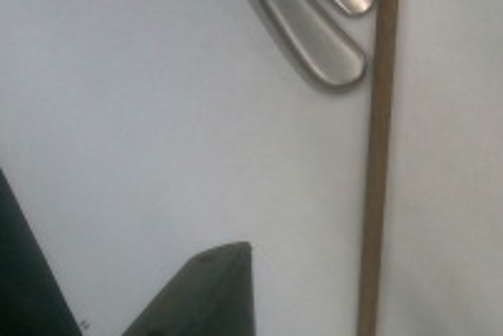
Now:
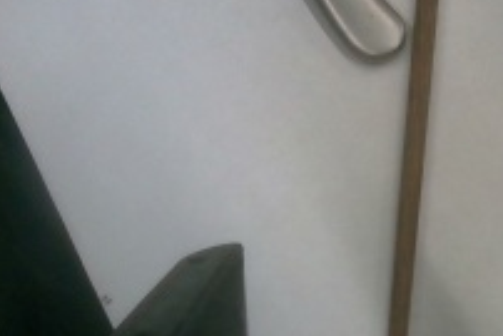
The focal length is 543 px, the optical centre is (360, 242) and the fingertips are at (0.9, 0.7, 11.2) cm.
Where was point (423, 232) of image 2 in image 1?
[388, 251]
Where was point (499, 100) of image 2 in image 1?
[456, 124]
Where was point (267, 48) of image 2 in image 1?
[236, 80]
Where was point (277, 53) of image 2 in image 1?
[246, 85]
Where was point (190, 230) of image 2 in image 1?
[168, 256]
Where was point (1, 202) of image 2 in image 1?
out of view
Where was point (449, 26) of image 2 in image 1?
[407, 55]
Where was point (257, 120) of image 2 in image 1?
[228, 149]
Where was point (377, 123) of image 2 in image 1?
[342, 148]
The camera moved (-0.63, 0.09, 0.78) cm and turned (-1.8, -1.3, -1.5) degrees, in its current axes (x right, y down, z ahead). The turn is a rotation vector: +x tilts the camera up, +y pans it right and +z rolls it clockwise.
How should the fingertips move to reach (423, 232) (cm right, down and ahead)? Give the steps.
Same point in image 1: (388, 251)
Lens distortion: small
With the camera's turn undone = (388, 251) rotated by (1.8, 1.3, 1.5) degrees = (400, 235)
Parallax in x = 400 - 423 = -23 px
Pixels from centre = 400 - 360 = 40 px
Depth = (focal length × move right - pixels from centre × move ahead) / parallax = (543 × (-0.63) - 40 × 0.78) / (-23) = (-342.09 - 31.2) / (-23) = -373.29 / (-23) = 16.2 cm
Right of the camera = (x - centre x) × depth / focal length = (423 - 360) × 16.2 / 543 = 1.9 cm
Down from the camera = (y - centre y) × depth / focal length = (232 - 242) × 16.2 / 543 = -0.3 cm
Offset = (right, down, depth) - fingertips = (1.9, -0.3, 16.2) - (0.9, 0.7, 11.2) = (1.0, -1.0, 5.0) cm
Between the fingers? no
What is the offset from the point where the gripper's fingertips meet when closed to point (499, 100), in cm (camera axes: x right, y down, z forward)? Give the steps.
Same point in image 1: (456, 124)
Lens distortion: small
With the camera's turn undone = (456, 124) rotated by (1.8, 1.3, 1.5) degrees = (473, 108)
Parallax in x = 473 - 499 = -26 px
Pixels from centre = 473 - 360 = 113 px
Depth = (focal length × move right - pixels from centre × move ahead) / parallax = (543 × (-0.63) - 113 × 0.78) / (-26) = (-342.09 - 88.14) / (-26) = -430.23 / (-26) = 16.5 cm
Right of the camera = (x - centre x) × depth / focal length = (499 - 360) × 16.5 / 543 = 4.2 cm
Down from the camera = (y - centre y) × depth / focal length = (100 - 242) × 16.5 / 543 = -4.3 cm
Offset = (right, down, depth) - fingertips = (4.2, -4.3, 16.5) - (0.9, 0.7, 11.2) = (3.3, -5.0, 5.3) cm
Between the fingers? no
